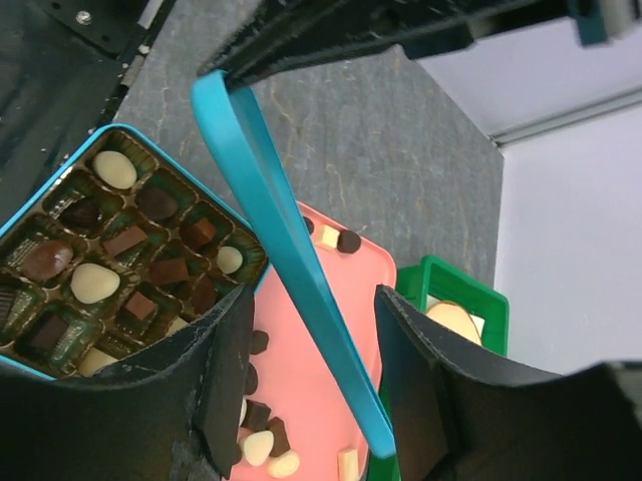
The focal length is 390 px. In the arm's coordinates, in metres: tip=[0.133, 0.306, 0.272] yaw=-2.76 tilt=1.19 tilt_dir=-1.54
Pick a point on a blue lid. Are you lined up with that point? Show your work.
Blue lid: at (231, 120)
Going straight down, the gripper lands at: (314, 296)
Error right in the picture ≈ -0.047 m
Error up in the picture ≈ 0.049 m
Picture right, in the arm's axes = (cos(yaw), sin(yaw)) = (cos(-2.76), sin(-2.76)) = (-0.928, -0.372)
Picture up, in the arm's axes = (-sin(yaw), cos(yaw)) = (0.372, -0.928)
Move = error right × picture right + error up × picture up = -0.047 × (-0.928, -0.372) + 0.049 × (0.372, -0.928) = (0.062, -0.028) m
Target = tip + move = (0.133, 0.306) + (0.062, -0.028) = (0.195, 0.278) m
Length of the move = √(0.062² + (-0.028)²) = 0.068 m
Lined up (within 0.02 m)? 0.068 ≥ 0.02, so no
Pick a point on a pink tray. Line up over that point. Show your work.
Pink tray: at (297, 386)
Going straight down, the gripper lands at: (314, 296)
Error right in the picture ≈ 0.191 m, ignoring height (the point only appears left of the landing spot because of the viewpoint)
Error up in the picture ≈ -0.083 m
Picture right, in the arm's axes = (cos(yaw), sin(yaw)) = (cos(-2.76), sin(-2.76)) = (-0.928, -0.372)
Picture up, in the arm's axes = (-sin(yaw), cos(yaw)) = (0.372, -0.928)
Move = error right × picture right + error up × picture up = 0.191 × (-0.928, -0.372) + (-0.083) × (0.372, -0.928) = (-0.208, 0.006) m
Target = tip + move = (0.133, 0.306) + (-0.208, 0.006) = (-0.075, 0.312) m
Length of the move = √((-0.208)² + 0.006²) = 0.208 m
Lined up to begin with (within 0.02 m)? 0.208 ≥ 0.02, so no
